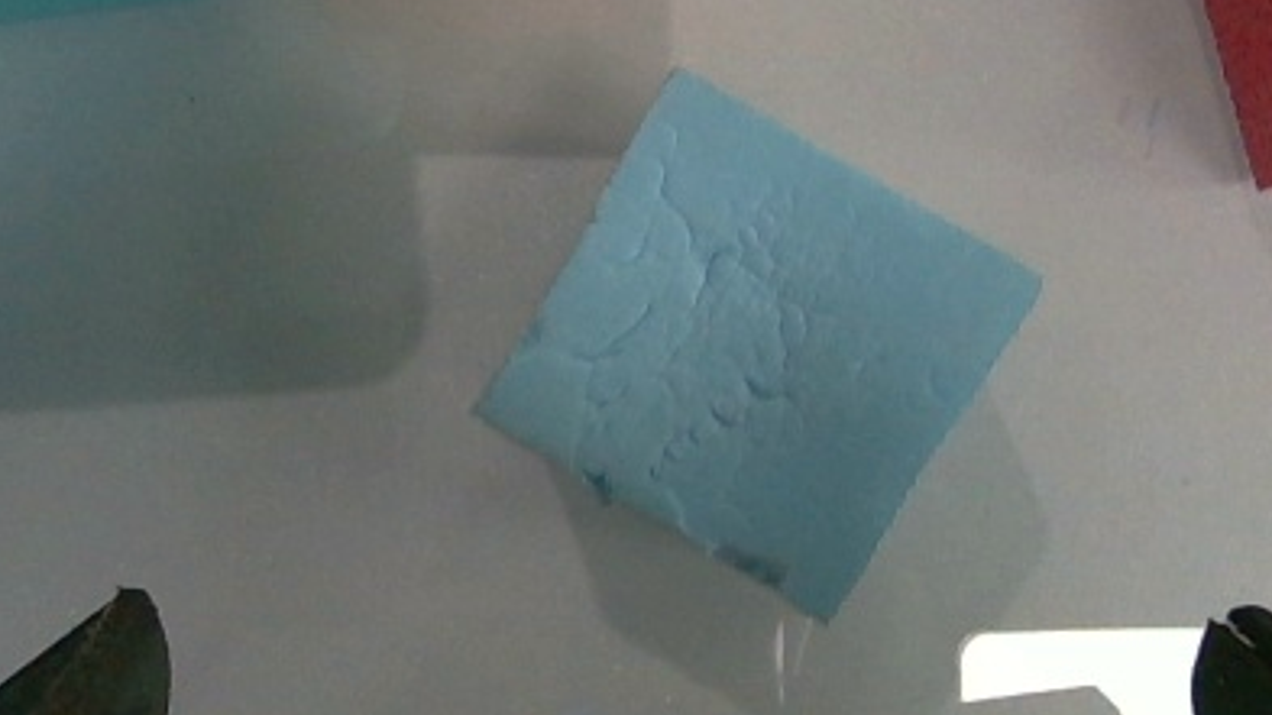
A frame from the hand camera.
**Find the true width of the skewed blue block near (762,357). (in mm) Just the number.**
58

